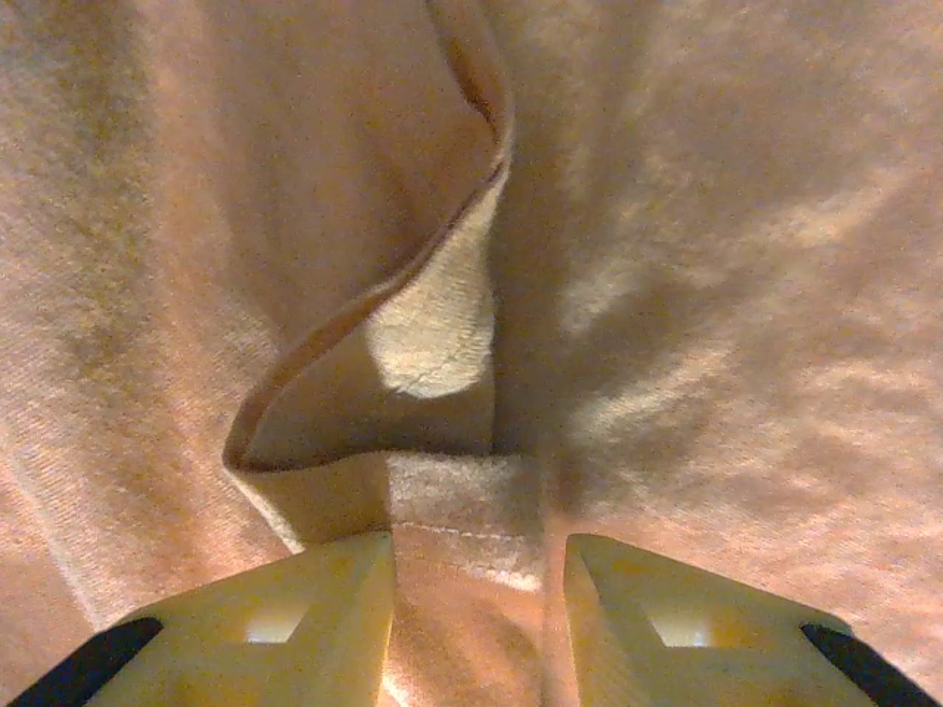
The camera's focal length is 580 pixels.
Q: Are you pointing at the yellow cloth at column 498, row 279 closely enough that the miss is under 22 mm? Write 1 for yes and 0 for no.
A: 0
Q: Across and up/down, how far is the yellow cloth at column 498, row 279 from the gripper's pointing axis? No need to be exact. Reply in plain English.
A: To line the gripper up with the yellow cloth at column 498, row 279 in its own frame, it should move 3 mm to the right and 42 mm up.
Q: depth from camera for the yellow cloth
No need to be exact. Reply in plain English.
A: The yellow cloth has a depth from the camera of 89 mm.
